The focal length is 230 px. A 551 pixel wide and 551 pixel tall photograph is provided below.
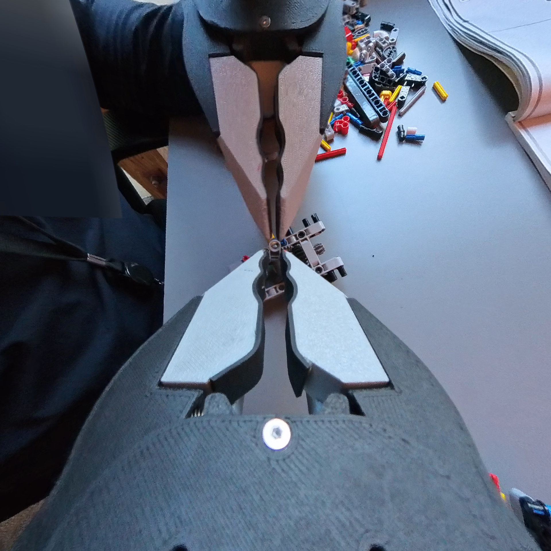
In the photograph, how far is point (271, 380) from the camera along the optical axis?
6.96 inches

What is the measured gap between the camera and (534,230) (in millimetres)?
172

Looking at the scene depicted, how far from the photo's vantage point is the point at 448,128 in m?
0.215

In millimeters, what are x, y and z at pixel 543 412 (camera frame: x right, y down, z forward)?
(162, 83, 140)

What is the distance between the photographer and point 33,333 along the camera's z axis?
18.0 centimetres

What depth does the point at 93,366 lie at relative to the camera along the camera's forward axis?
206 millimetres

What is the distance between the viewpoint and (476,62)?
232 mm

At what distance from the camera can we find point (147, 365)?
0.068m

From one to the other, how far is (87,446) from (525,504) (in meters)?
0.193

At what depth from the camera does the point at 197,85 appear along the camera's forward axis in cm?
12.7

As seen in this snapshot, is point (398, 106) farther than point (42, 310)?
Yes

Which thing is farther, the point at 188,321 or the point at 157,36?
the point at 157,36

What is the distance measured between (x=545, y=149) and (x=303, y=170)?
0.210 metres

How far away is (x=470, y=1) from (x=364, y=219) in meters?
0.293

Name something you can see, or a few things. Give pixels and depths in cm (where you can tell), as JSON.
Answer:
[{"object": "small grey connector", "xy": [274, 246]}, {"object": "open booklet", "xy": [506, 44], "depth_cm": 20.2}, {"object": "grey table", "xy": [417, 268], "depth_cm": 18.2}]

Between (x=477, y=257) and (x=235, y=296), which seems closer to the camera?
(x=235, y=296)

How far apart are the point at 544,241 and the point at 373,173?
13.5 centimetres

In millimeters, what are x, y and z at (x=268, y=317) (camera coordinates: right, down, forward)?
(-6, 35, 193)
